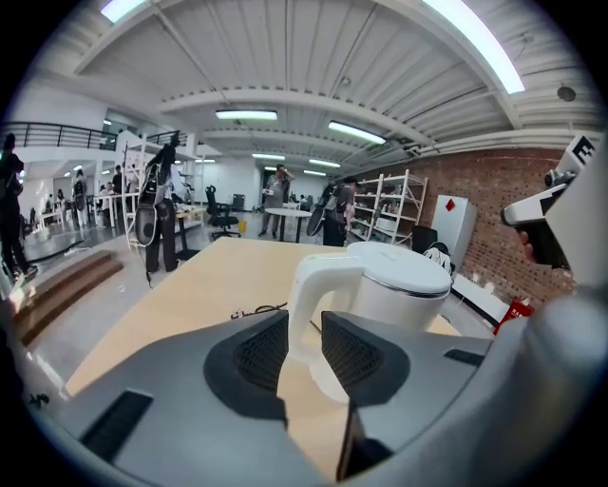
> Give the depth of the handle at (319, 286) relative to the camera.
about 12.7 cm
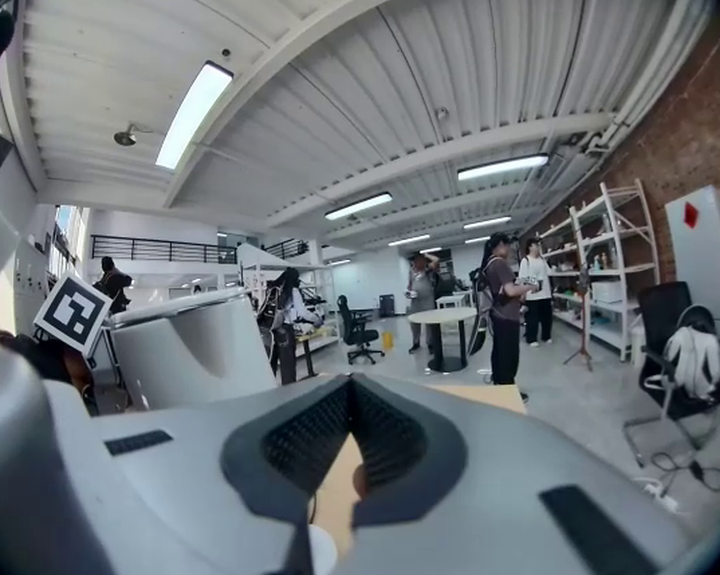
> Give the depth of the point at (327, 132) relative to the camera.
about 174.2 cm
